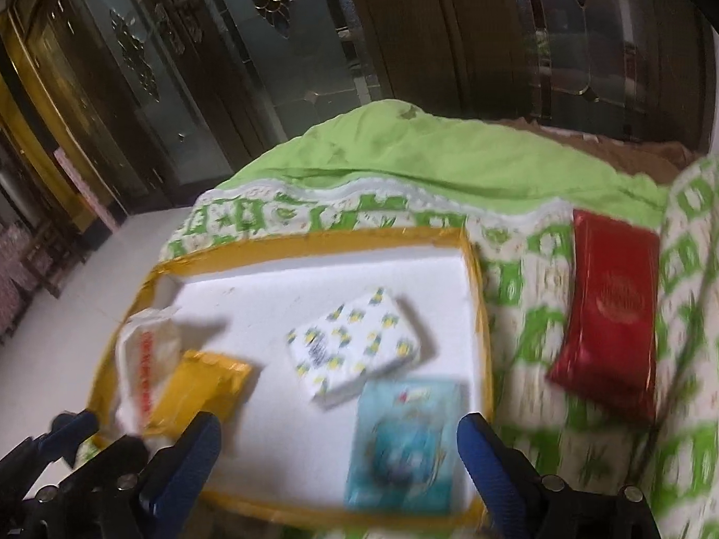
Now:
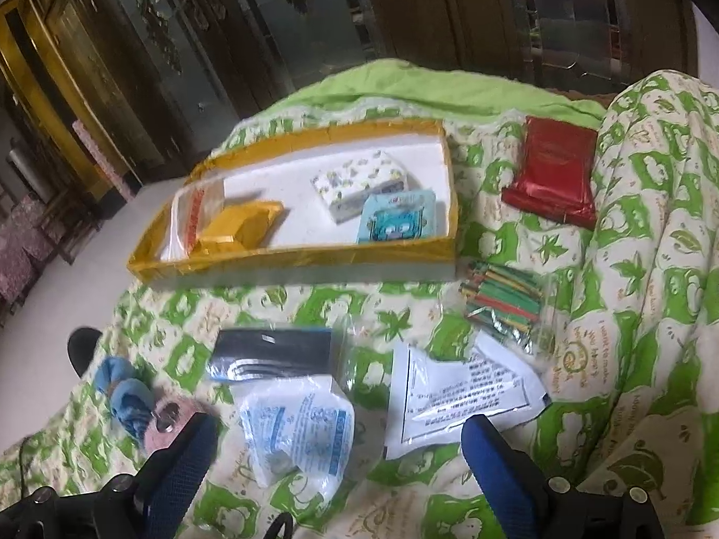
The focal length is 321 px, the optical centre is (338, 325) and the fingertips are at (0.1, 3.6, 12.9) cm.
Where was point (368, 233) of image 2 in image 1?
[366, 463]
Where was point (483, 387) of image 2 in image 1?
out of view
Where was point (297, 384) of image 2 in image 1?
out of view
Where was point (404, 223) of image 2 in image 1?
[415, 451]
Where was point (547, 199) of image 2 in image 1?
[603, 384]
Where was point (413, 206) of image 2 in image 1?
[429, 418]
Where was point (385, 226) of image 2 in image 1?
[389, 449]
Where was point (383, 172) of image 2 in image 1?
[386, 343]
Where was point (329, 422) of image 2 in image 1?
out of view
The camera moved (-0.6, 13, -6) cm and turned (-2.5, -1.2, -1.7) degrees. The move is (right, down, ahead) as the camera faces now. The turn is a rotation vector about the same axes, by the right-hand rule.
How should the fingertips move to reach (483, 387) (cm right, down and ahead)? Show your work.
Same point in image 1: out of view, so can't triangulate
Depth by eye ≈ 13.9 cm
Right of the camera ≈ 6.9 cm
Down from the camera ≈ 2.9 cm
Offset = (right, down, depth) − fingertips = (6.9, 2.9, 13.9) − (0.1, 3.6, 12.9) = (6.8, -0.7, 1.0) cm
Is that point where the fingertips would close? no
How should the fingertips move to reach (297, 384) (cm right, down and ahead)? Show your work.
Same point in image 1: out of view, so can't triangulate
Depth by eye ≈ 16.7 cm
Right of the camera = (x − centre x) × depth / focal length = (297 − 338) × 16.7 / 321 = -2.1 cm
Down from the camera = (y − centre y) × depth / focal length = (384 − 325) × 16.7 / 321 = 3.1 cm
Offset = (right, down, depth) − fingertips = (-2.1, 3.1, 16.7) − (0.1, 3.6, 12.9) = (-2.2, -0.5, 3.8) cm
Is that point where the fingertips would close? no
